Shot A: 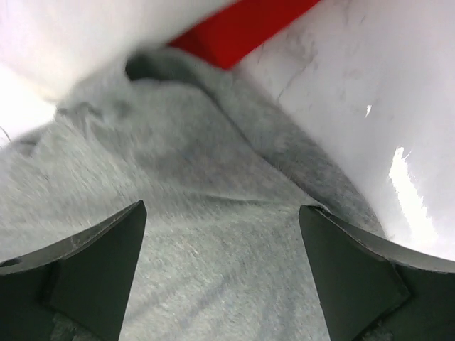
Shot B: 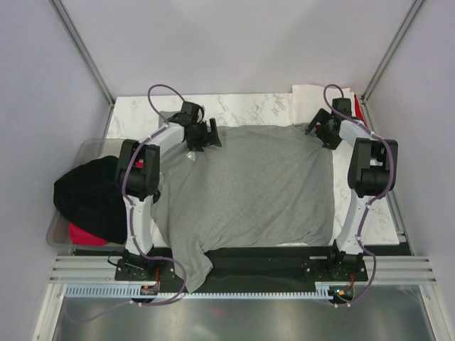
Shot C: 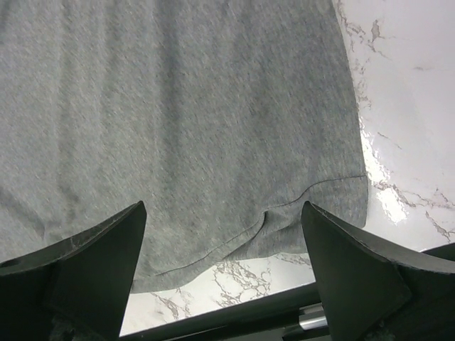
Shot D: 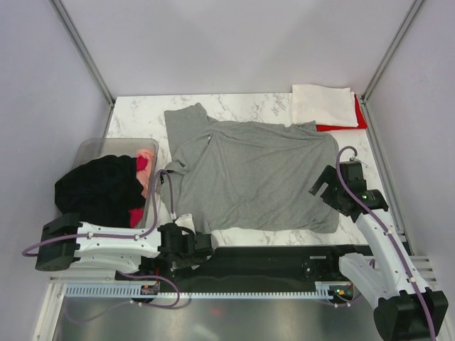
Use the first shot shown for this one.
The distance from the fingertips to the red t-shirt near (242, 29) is 0.087 m.
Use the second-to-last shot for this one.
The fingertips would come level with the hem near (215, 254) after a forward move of 0.037 m.
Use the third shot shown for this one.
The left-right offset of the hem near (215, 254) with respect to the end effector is 0.009 m left.
